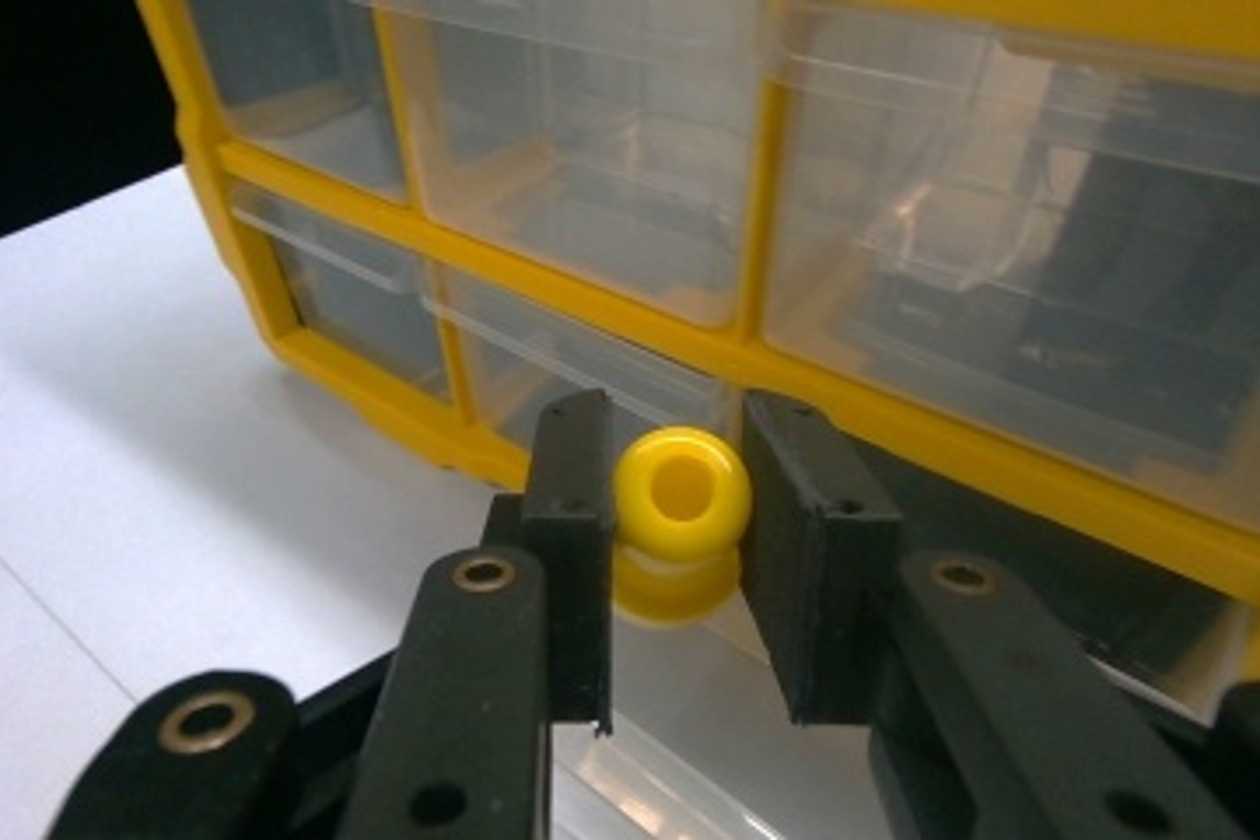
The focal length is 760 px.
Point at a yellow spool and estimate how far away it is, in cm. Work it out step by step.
Pixel: (684, 498)
Edges: (682, 428), (682, 624)
Apparent size = 624 - 428 = 196 px
True size ≈ 2.6 cm
Depth = focal length · true size / apparent size = 760 · 2.6 / 196 = 10.1 cm
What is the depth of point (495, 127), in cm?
21.1
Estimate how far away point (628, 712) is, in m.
0.251
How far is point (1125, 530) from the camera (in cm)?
15.4
